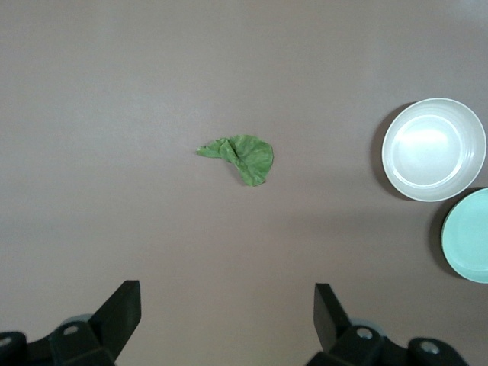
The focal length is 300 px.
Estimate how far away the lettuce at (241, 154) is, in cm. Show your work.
Real size ≈ 12.1 cm
Edges: (217, 139), (269, 171)
Size in pixels = sqrt((269 - 217)^2 + (171 - 139)^2) = 61 px
Depth = focal length * real size / size in pixels = 300 * 12.1 / 61 = 59.5 cm
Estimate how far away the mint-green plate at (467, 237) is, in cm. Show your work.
Real size ≈ 16.6 cm
Edges: (464, 197), (464, 277)
Size in pixels = 277 - 197 = 80 px
Depth = focal length * real size / size in pixels = 300 * 16.6 / 80 = 62.2 cm
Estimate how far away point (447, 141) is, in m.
0.578
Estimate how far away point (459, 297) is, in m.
0.626
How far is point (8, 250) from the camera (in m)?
0.624
